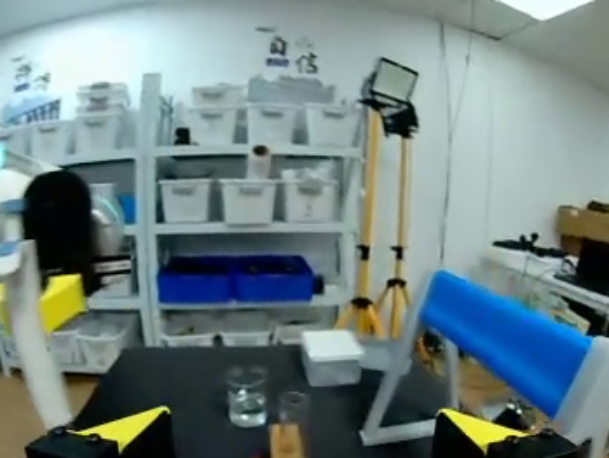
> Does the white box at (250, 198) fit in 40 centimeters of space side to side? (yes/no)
yes
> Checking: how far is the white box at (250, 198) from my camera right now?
70.9 inches or so.
